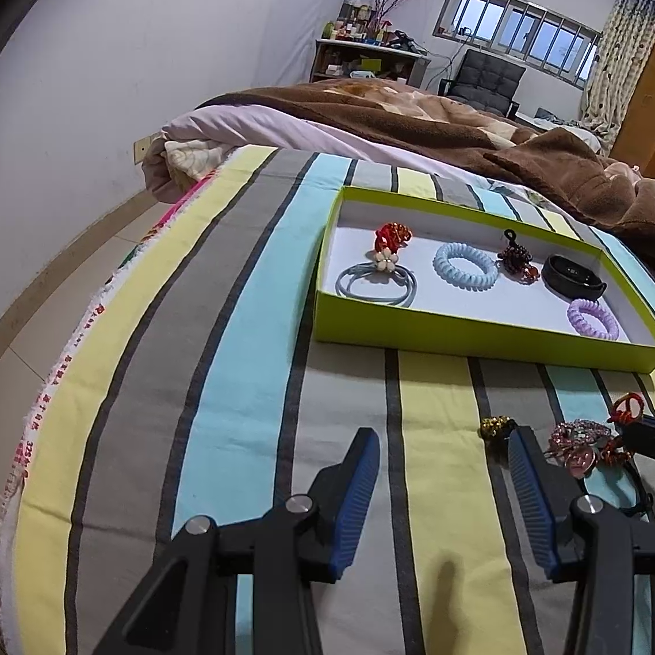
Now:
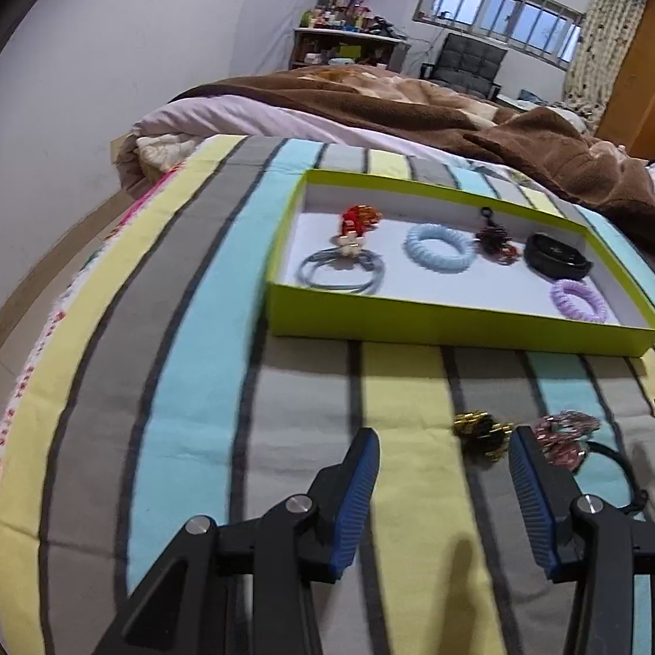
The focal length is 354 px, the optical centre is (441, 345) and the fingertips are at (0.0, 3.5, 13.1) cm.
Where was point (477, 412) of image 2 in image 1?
[501, 417]
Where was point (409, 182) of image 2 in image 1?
[436, 202]
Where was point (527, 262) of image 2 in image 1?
[546, 282]
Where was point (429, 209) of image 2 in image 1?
[455, 229]
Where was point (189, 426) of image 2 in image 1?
[236, 420]
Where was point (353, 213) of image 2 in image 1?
[387, 231]
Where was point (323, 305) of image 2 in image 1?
[363, 314]
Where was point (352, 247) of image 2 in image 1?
[387, 263]
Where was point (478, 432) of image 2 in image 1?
[501, 435]
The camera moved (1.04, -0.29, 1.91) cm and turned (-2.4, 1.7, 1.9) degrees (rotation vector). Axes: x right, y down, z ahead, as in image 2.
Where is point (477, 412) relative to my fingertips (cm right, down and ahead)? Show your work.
Same point in image 1: (501, 417)
Lens distortion: too large to triangulate
Depth by eye ≈ 17.7 cm
Right of the camera = (x - centre x) * depth / focal length = (477 - 441) * 17.7 / 354 = 1.8 cm
Down from the camera = (y - centre y) * depth / focal length = (412 - 345) * 17.7 / 354 = 3.3 cm
From the fingertips = (right, down, depth) - fingertips = (1.8, 3.3, 17.7) - (0.0, 3.5, 13.1) = (1.8, -0.2, 4.6) cm
Between the fingers? no
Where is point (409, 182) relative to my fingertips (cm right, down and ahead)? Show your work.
Same point in image 1: (436, 202)
Lens distortion: too large to triangulate
Depth by eye ≈ 27.0 cm
Right of the camera ≈ -2.6 cm
Down from the camera ≈ -13.5 cm
From the fingertips = (right, down, depth) - fingertips = (-2.6, -13.5, 27.0) - (0.0, 3.5, 13.1) = (-2.6, -17.0, 13.9) cm
Between the fingers? no
